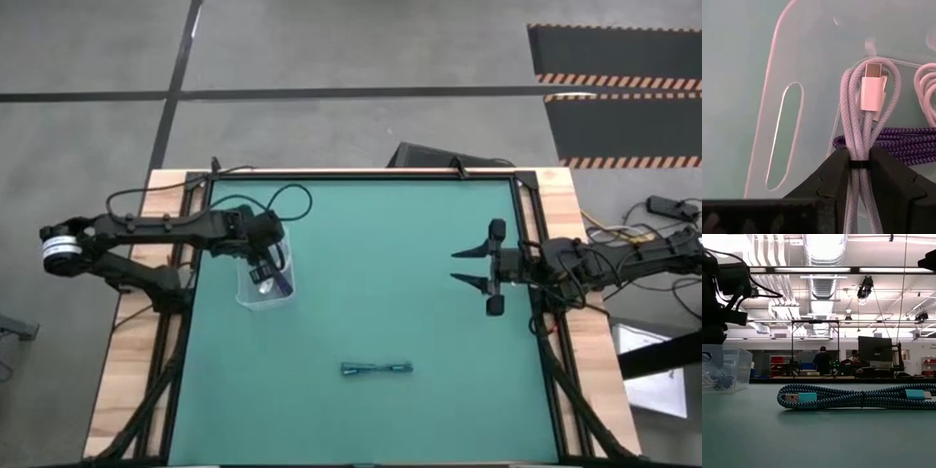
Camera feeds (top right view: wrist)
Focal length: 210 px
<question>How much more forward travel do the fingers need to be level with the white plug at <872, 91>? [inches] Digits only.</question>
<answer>0.5</answer>
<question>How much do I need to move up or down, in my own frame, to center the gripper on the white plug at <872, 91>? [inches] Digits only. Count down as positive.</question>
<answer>-1.2</answer>
